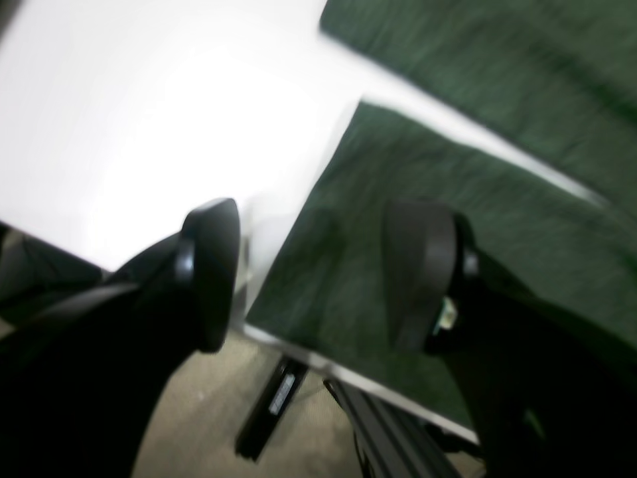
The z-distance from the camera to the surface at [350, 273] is 16.5 centimetres.
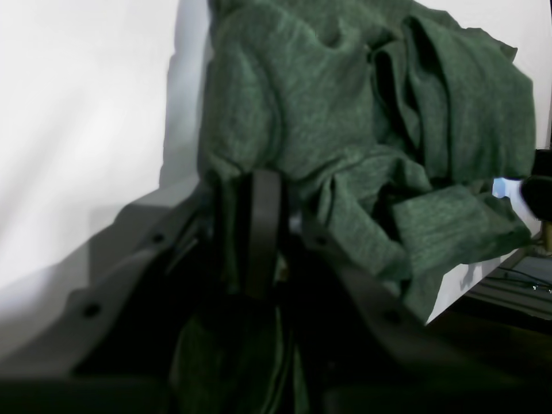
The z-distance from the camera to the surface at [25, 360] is 4.9 centimetres.
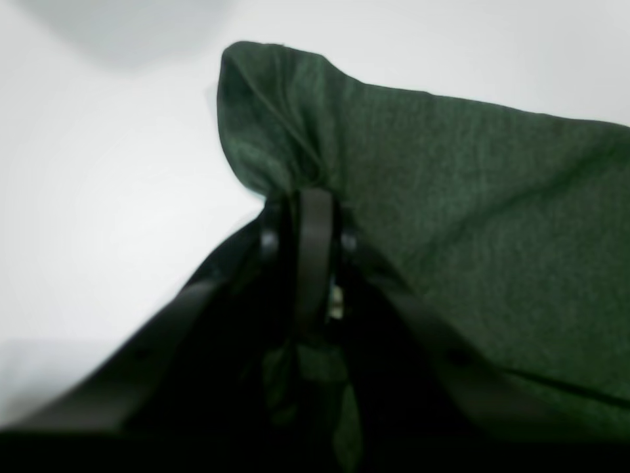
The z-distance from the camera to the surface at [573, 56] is 16.0 centimetres.
